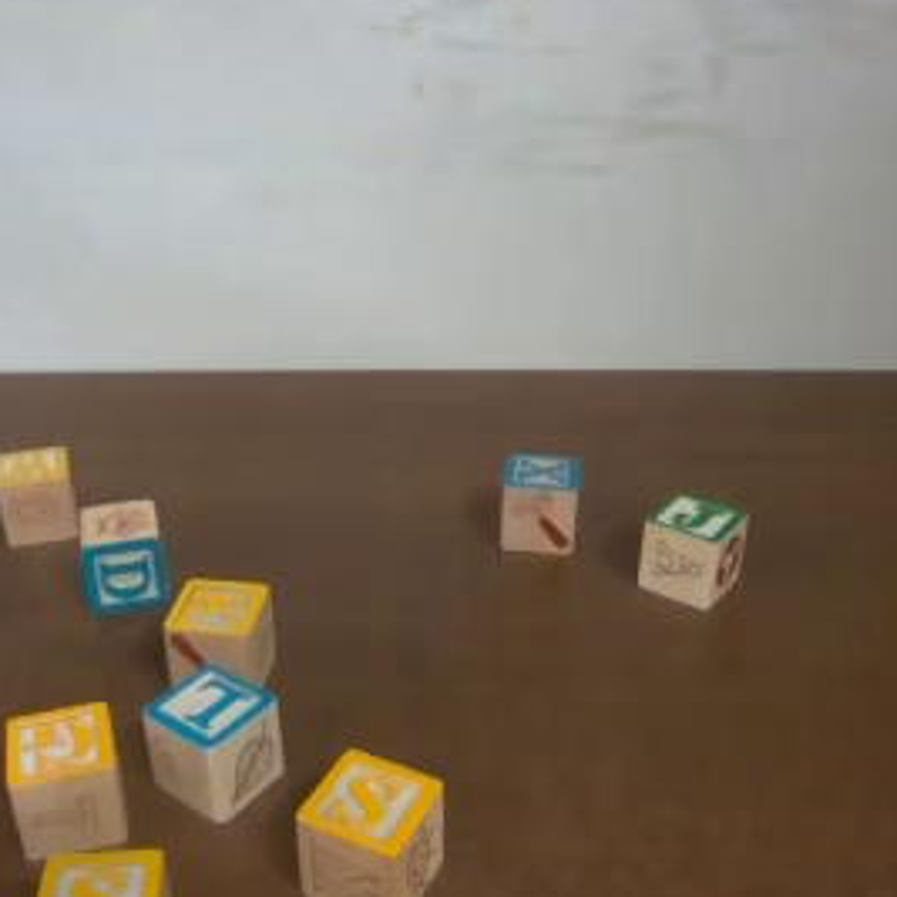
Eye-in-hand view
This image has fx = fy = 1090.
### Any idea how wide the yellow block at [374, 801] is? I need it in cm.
3.0

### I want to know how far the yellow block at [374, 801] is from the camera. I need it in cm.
29.4

